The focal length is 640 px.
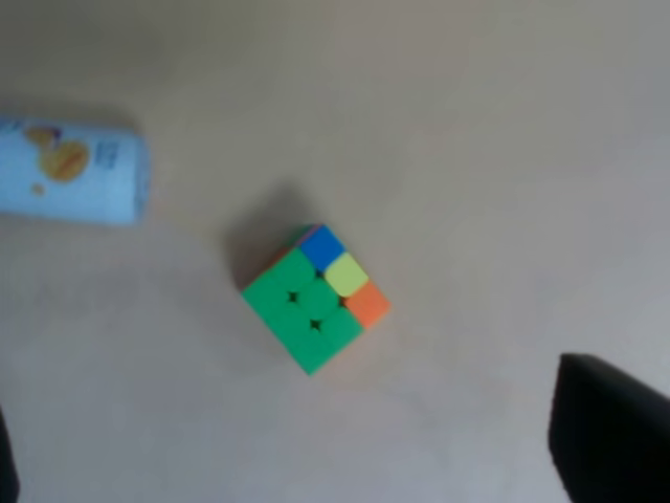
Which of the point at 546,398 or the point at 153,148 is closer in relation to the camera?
the point at 153,148

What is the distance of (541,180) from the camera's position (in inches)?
15.67

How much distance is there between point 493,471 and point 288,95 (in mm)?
256

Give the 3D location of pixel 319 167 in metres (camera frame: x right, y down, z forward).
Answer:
(-0.012, -0.057, 0.375)

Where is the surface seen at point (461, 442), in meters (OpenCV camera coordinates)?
(0.072, 0.107, 0.390)

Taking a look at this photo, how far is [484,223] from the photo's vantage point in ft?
1.28

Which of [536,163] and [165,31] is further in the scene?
[536,163]

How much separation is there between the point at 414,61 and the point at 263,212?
0.13m

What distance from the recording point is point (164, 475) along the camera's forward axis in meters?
0.36

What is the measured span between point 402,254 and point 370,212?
32 mm

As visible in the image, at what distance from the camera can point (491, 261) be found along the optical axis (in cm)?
39.2

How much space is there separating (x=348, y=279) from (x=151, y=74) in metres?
0.16

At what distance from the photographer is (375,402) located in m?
0.38

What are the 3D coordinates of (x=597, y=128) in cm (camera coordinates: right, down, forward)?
(16.0, -8.5, 40.5)

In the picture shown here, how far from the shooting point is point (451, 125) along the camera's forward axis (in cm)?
38.9

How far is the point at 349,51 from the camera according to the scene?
379 mm

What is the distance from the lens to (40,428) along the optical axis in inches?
13.72

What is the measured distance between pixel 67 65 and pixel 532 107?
0.27m

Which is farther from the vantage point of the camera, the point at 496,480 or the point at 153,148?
the point at 496,480

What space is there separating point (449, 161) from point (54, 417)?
26.6 centimetres

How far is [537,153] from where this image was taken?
39.8 centimetres
